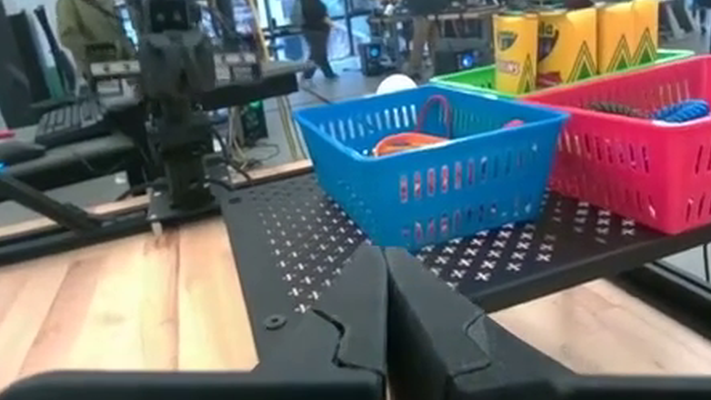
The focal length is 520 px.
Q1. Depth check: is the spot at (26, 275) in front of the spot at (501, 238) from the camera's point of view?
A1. no

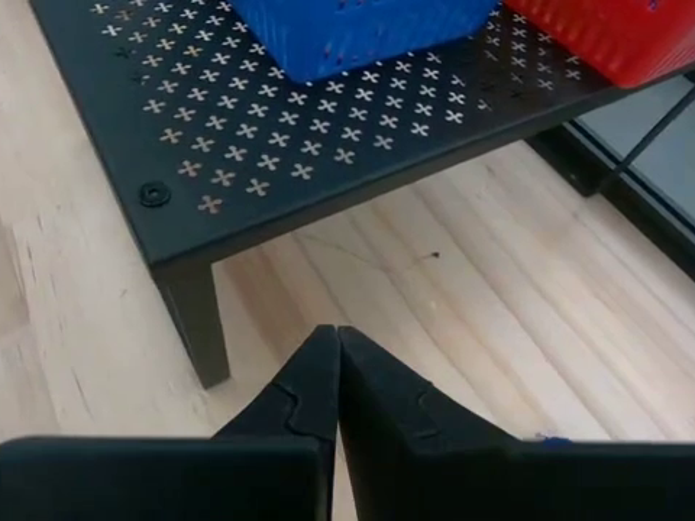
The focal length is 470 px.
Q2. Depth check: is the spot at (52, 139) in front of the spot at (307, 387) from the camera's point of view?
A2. no

